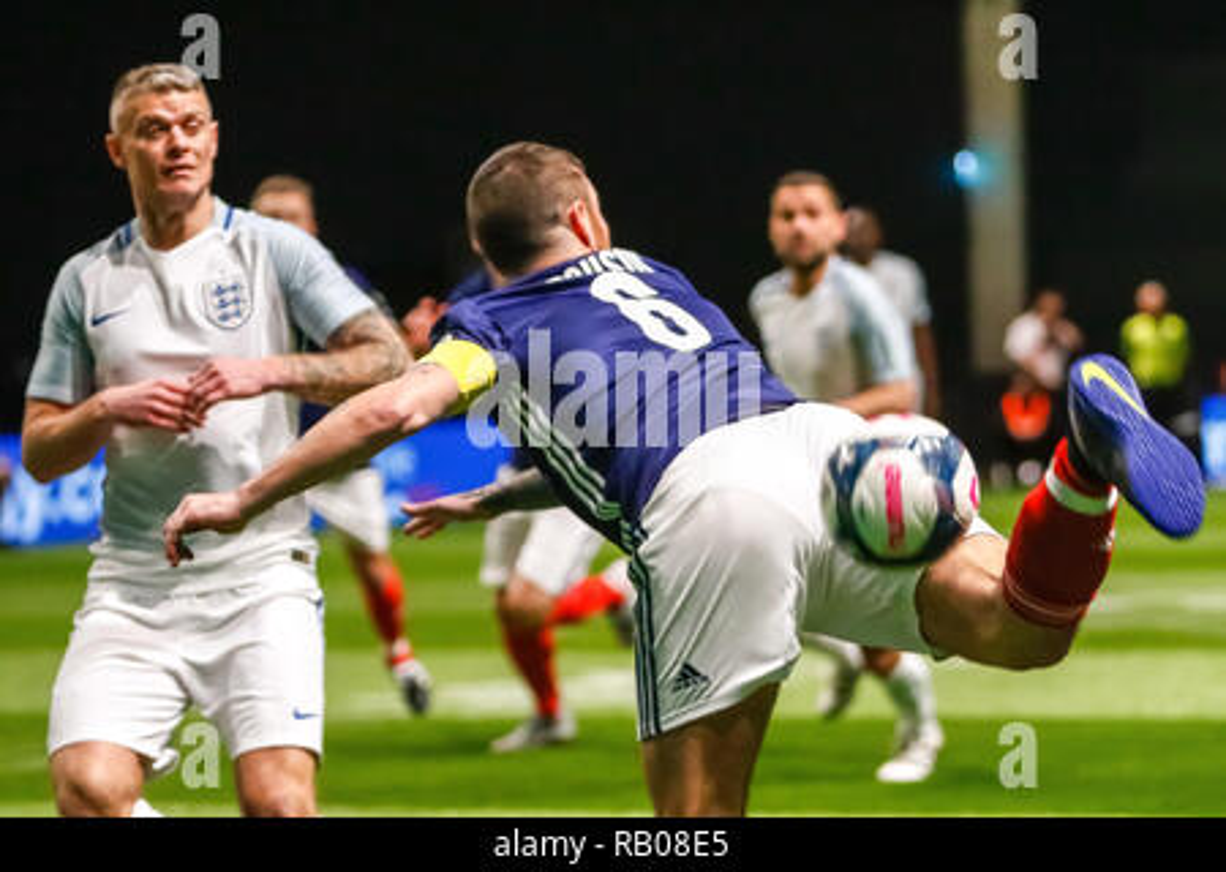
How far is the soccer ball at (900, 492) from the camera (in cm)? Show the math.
Edges: (820, 492), (979, 492)
True span ≈ 31.7 cm
Span in the image = 979 - 820 = 159 px
Focal length ≈ 4340 px
Distance from the camera = focal length × true span / span in the image = 4340 × 31.7 / 159 = 865.3 cm
